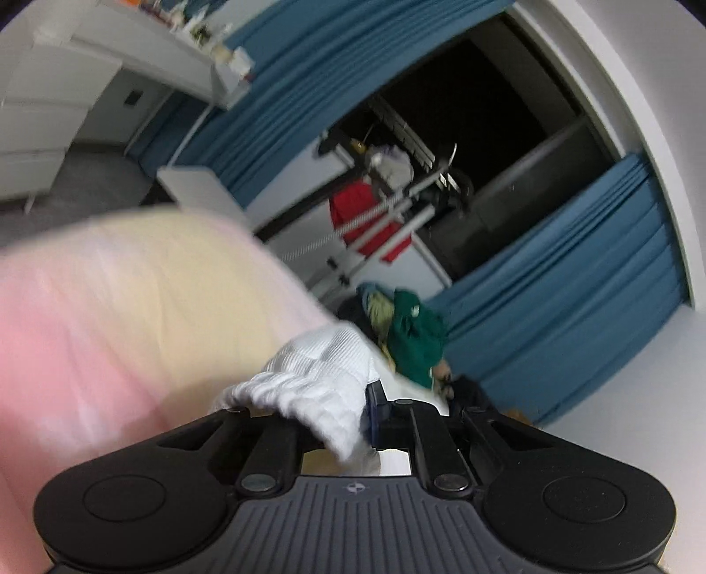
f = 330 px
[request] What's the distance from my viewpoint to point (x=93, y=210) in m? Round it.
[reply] 1.1 metres.
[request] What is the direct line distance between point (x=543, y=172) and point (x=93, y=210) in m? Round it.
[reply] 2.5 metres.
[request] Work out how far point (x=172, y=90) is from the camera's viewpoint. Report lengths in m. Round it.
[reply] 1.4 metres.
